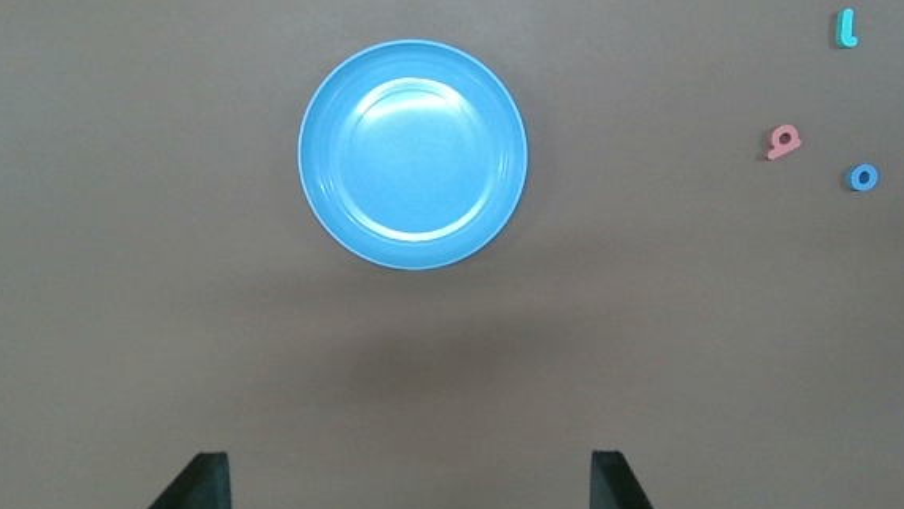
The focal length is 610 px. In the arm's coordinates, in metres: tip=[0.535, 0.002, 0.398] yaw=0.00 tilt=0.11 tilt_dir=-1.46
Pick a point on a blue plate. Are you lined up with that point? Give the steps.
Blue plate: at (413, 155)
Going straight down, the gripper lands at: (433, 216)
Offset right in the picture ≈ -0.017 m
Offset up in the picture ≈ 0.054 m
Picture right, in the arm's axes = (cos(yaw), sin(yaw)) = (cos(0.00), sin(0.00)) = (1.000, 0.000)
Picture up, in the arm's axes = (-sin(yaw), cos(yaw)) = (0.000, 1.000)
Move = offset right × picture right + offset up × picture up = -0.017 × (1.000, 0.000) + 0.054 × (0.000, 1.000) = (-0.017, 0.054) m
Goal = tip + move = (0.535, 0.002) + (-0.017, 0.054) = (0.518, 0.056) m
Length of the move = √((-0.017)² + 0.054²) = 0.057 m
Lined up (within 0.02 m)? 0.057 ≥ 0.02, so no
